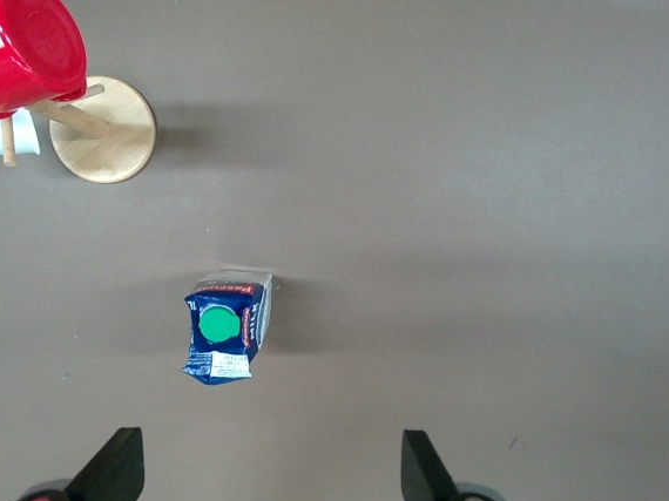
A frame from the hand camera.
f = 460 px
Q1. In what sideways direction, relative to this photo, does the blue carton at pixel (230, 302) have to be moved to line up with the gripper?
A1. right

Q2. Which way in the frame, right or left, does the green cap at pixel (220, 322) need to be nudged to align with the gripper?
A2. right

